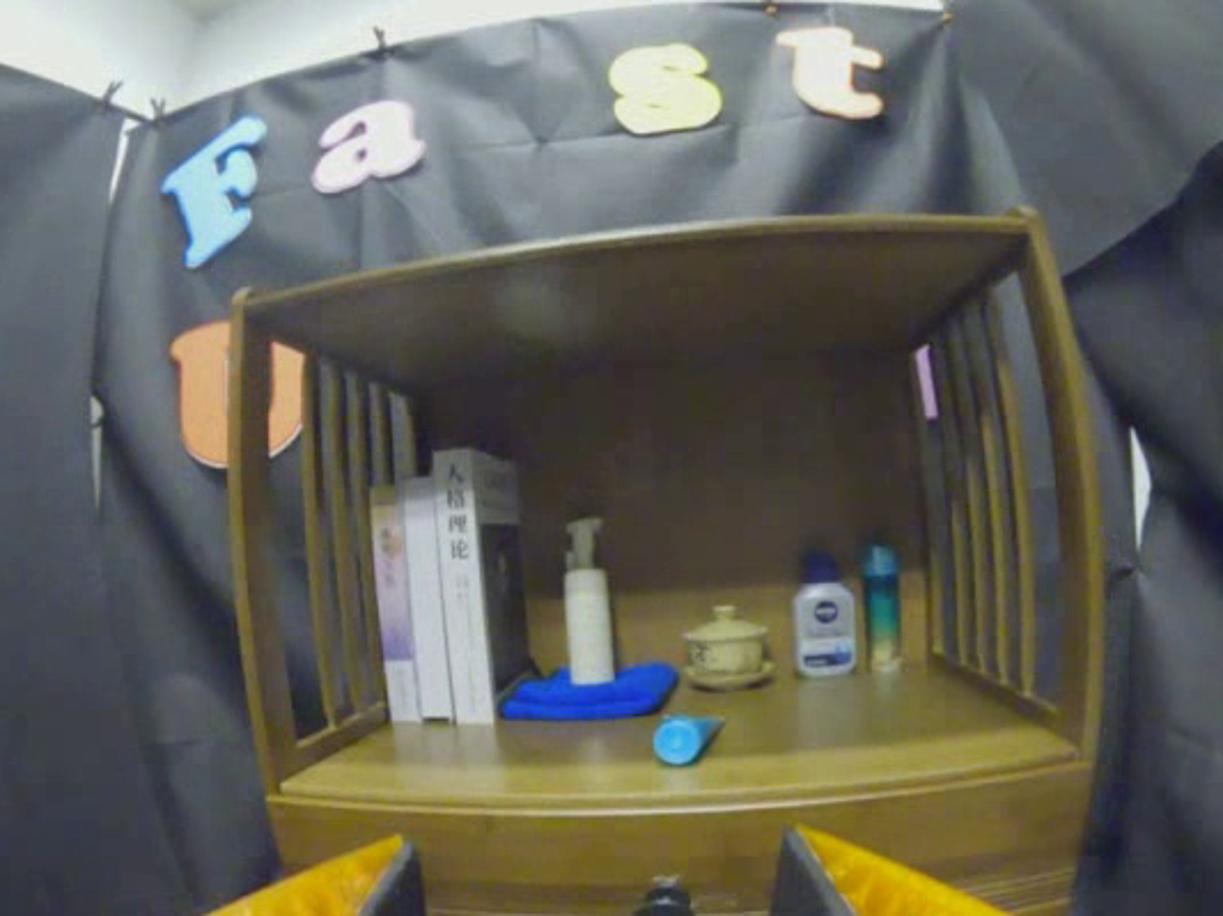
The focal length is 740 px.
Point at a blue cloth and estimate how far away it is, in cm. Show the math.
Location: (551, 701)
Edge pixels: (505, 698), (674, 689)
Size in pixels = √((674 − 505)² + (698 − 689)²) = 169 px
Actual size ≈ 15.1 cm
Depth = focal length × actual size / size in pixels = 740 × 15.1 / 169 = 66.1 cm
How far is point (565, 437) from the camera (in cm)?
77.8
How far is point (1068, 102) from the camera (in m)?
0.76
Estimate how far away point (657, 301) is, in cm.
55.1
